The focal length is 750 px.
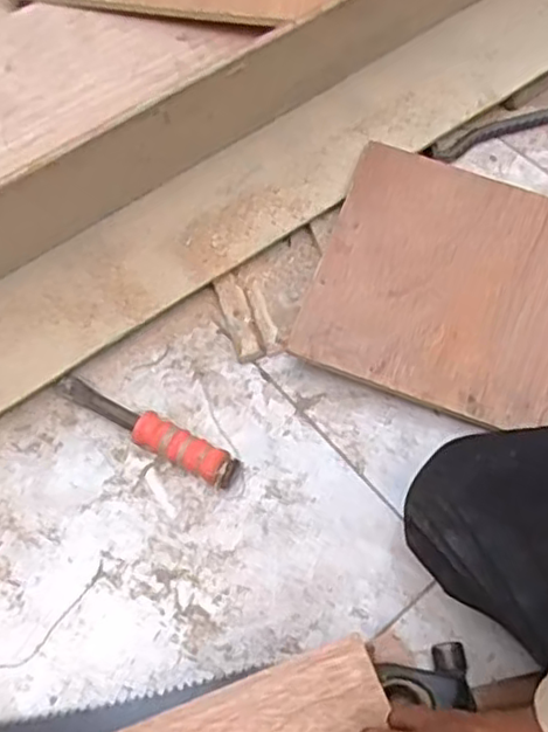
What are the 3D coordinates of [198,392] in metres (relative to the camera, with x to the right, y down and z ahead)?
(-0.075, 0.026, 0.741)

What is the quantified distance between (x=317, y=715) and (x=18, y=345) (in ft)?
1.41

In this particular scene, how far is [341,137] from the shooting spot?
78.9 cm

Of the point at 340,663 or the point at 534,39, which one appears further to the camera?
the point at 534,39

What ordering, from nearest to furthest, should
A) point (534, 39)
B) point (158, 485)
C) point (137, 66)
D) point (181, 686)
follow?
point (181, 686), point (158, 485), point (137, 66), point (534, 39)

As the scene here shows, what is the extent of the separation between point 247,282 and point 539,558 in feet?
1.31

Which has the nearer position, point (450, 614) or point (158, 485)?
point (450, 614)

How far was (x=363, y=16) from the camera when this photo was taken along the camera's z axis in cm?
72.3

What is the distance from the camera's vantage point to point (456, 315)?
0.72 m

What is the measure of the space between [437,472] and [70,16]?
23.55 inches

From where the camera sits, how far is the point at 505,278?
74.1 cm

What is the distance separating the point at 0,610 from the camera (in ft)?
2.17

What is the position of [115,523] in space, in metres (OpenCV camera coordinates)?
(-0.144, 0.142, 0.687)

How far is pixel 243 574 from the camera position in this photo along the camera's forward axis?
0.66 metres

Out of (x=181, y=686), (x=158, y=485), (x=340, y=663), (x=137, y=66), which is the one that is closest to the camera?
(x=340, y=663)

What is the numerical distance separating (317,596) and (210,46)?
1.844 feet

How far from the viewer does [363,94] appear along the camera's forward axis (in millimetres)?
804

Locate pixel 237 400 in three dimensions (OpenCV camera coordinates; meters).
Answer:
(-0.035, 0.033, 0.738)

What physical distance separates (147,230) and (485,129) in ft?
1.33

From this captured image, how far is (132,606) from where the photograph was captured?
658 mm

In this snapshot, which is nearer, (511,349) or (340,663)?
(340,663)

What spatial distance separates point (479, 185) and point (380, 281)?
15.6 centimetres

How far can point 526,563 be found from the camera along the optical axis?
525 millimetres
